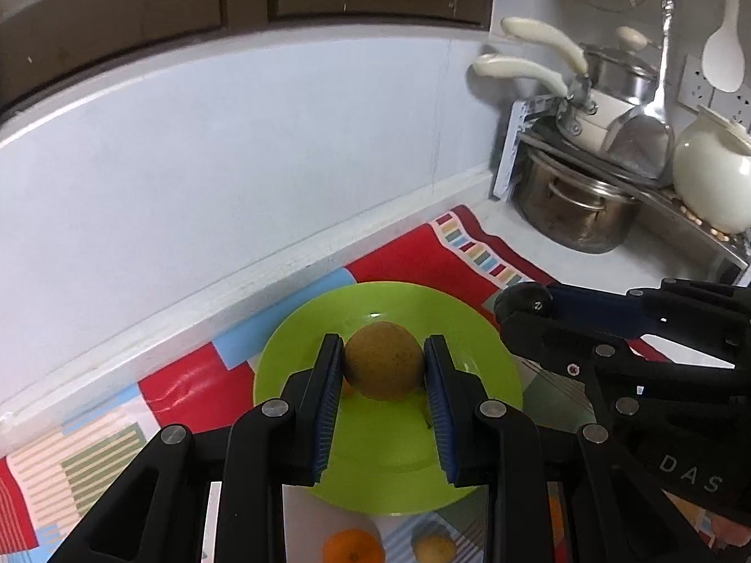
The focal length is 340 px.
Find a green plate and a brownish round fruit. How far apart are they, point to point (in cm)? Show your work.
Green plate: pixel (287, 353), depth ~ 27.8 cm
Brownish round fruit: pixel (383, 360), depth ~ 10.3 cm
Gap across the image ~ 9.7 cm
Depth gap = 27.8 - 10.3 = 17.5 cm
Straight-line distance = sqrt(gap across the image**2 + depth gap**2) = sqrt(9.7**2 + 17.5**2) = 20.0 cm
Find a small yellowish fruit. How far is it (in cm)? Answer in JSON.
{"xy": [434, 549], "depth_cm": 15.8}
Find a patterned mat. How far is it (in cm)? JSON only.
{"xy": [186, 381], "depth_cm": 25.0}
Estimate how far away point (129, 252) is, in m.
0.205
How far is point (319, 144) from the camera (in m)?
0.282
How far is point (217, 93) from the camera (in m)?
0.196
